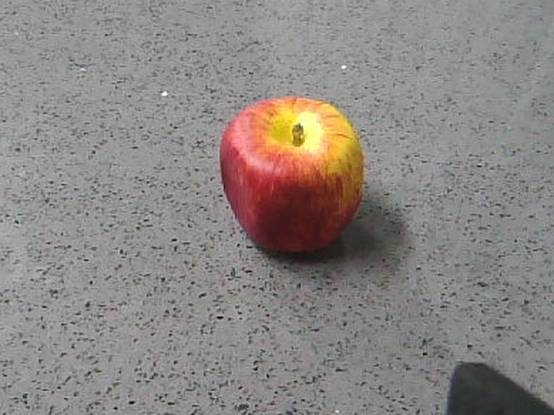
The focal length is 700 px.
Question: Wider than 10 centimeters? I mean the apple at (289, 153).
Answer: no

Question: Please tell me the depth of the apple at (289, 153) as seen from the camera. Report lengths in cm. A rough figure will do.
Answer: About 32 centimeters.

